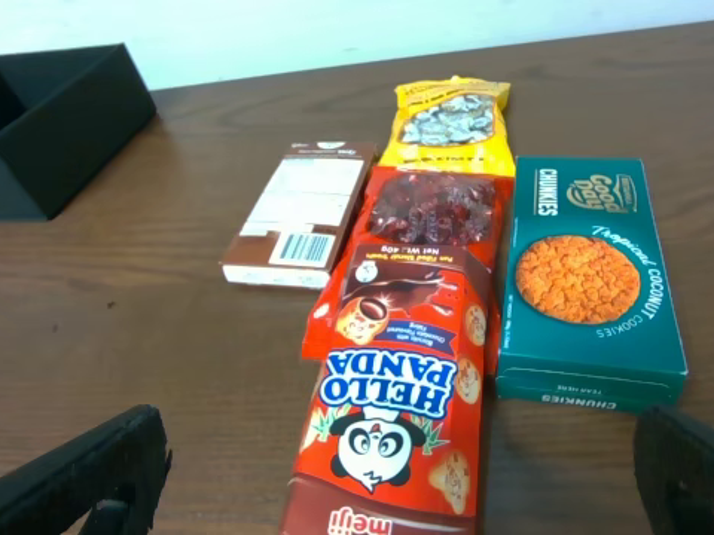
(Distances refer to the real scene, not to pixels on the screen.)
point (46, 437) / point (563, 275) distance: 294 millimetres.
point (414, 488) / point (278, 79) distance: 516 millimetres.
point (632, 287) / point (252, 494) distance: 209 millimetres.
